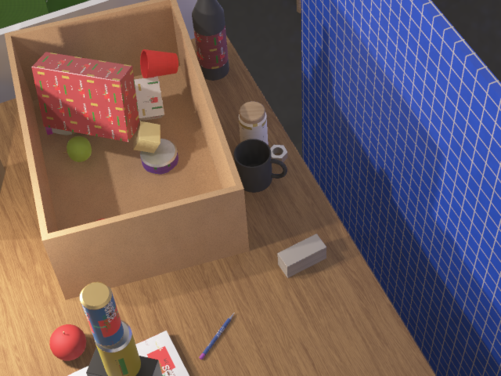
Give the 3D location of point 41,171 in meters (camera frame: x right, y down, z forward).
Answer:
(-0.453, -0.037, 2.056)

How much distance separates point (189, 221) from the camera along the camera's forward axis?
188.9 centimetres

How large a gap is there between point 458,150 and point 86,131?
816mm

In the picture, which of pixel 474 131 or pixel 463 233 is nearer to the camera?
pixel 474 131

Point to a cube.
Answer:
(147, 137)

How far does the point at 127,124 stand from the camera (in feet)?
6.84

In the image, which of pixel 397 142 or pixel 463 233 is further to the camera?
pixel 397 142

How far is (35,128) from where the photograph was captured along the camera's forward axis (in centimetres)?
219.6

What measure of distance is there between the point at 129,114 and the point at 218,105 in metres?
0.29

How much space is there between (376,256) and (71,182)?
37.15 inches

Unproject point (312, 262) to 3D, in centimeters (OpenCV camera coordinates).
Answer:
(13.1, 15.7, 199.4)

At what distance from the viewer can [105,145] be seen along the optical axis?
7.314ft

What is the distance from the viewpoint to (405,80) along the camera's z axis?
6.748 ft

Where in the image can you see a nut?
(280, 150)

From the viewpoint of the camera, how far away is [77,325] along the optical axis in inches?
76.43

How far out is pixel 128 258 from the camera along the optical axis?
1.93 metres

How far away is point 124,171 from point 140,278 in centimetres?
29.7

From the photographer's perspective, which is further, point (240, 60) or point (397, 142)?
point (240, 60)

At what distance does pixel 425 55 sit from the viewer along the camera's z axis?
6.304 feet
